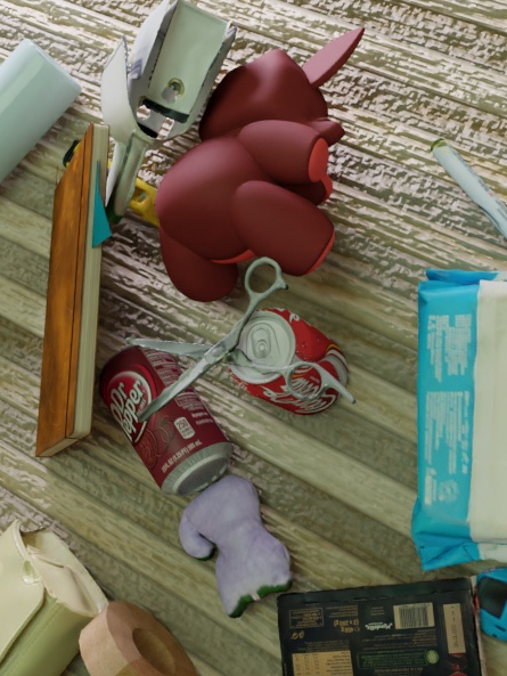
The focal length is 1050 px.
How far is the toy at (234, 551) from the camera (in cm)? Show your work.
Edge pixels: (208, 486), (268, 596)
True size ~ 9.3 cm
Size in the image = sqrt((268 - 208)**2 + (596 - 486)**2) = 125 px
Distance from the camera = focal length * true size / size in the image = 1050 * 9.3 / 125 = 78.1 cm
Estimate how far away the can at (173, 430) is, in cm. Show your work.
Edge pixels: (120, 350), (210, 485)
True size ~ 12.4 cm
Size in the image = sqrt((210 - 120)**2 + (485 - 350)**2) = 162 px
Distance from the camera = focal length * true size / size in the image = 1050 * 12.4 / 162 = 80.4 cm
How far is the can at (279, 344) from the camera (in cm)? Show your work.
Edge pixels: (236, 346), (354, 398)
True size ~ 9.3 cm
Size in the image = sqrt((354 - 236)**2 + (398 - 346)**2) = 129 px
Distance from the camera = focal length * true size / size in the image = 1050 * 9.3 / 129 = 75.7 cm
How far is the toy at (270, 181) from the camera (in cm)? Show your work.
Edge pixels: (362, 30), (191, 299)
True size ~ 23.9 cm
Size in the image = sqrt((362 - 191)**2 + (299 - 30)**2) = 319 px
Distance from the camera = focal length * true size / size in the image = 1050 * 23.9 / 319 = 78.7 cm
